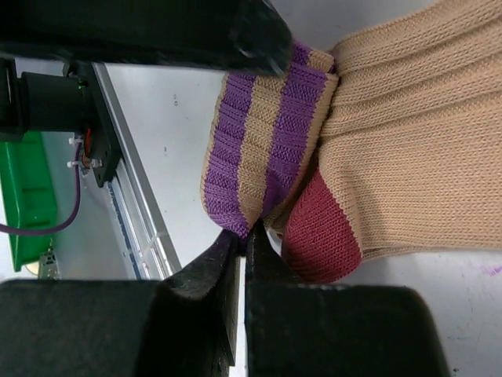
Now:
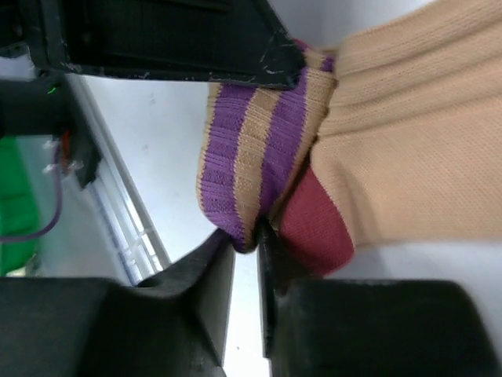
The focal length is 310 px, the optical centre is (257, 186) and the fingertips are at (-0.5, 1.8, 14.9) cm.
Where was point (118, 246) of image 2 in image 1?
[130, 247]
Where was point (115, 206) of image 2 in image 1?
[130, 206]
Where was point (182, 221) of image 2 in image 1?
[196, 228]
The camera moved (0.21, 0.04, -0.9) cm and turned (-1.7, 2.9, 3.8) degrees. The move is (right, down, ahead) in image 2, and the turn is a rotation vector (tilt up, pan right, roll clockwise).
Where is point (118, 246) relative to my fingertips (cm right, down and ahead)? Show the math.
In image 1: (130, 247)
Lens distortion: small
With the camera's turn undone = (130, 247) rotated by (1.7, -2.9, -3.8) degrees = (116, 248)
Shift in x = 116 - 118 = -2 px, too small to triangulate
Estimated depth ≈ 32.5 cm
Right of the camera = (x - centre x) * depth / focal length = (118 - 257) * 32.5 / 310 = -14.6 cm
Down from the camera = (y - centre y) * depth / focal length = (246 - 186) * 32.5 / 310 = 6.3 cm
From the fingertips = (right, down, depth) - fingertips = (-14.6, 6.3, 32.5) - (-0.5, 1.8, 14.9) = (-14.1, 4.5, 17.6) cm
Would closing now pinch that exact spot? no
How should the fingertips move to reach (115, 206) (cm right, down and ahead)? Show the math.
In image 1: (130, 206)
Lens distortion: small
With the camera's turn undone = (130, 206) rotated by (1.7, -2.9, -3.8) degrees = (113, 206)
Shift in x = 113 - 115 = -2 px, too small to triangulate
Estimated depth ≈ 31.4 cm
Right of the camera = (x - centre x) * depth / focal length = (115 - 257) * 31.4 / 310 = -14.4 cm
Down from the camera = (y - centre y) * depth / focal length = (206 - 186) * 31.4 / 310 = 2.0 cm
From the fingertips = (right, down, depth) - fingertips = (-14.4, 2.0, 31.4) - (-0.5, 1.8, 14.9) = (-13.9, 0.2, 16.5) cm
Would closing now pinch that exact spot? no
